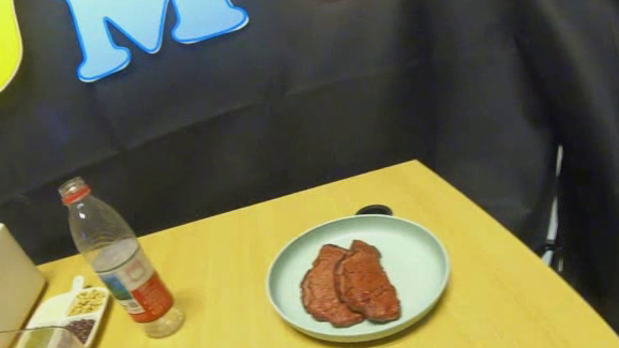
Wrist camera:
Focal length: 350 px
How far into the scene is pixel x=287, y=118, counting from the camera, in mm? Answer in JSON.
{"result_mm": 666}
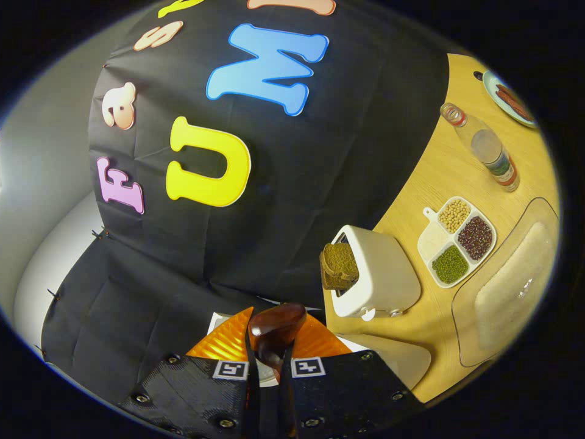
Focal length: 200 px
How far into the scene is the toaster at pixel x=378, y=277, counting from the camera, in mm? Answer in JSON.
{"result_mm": 312}
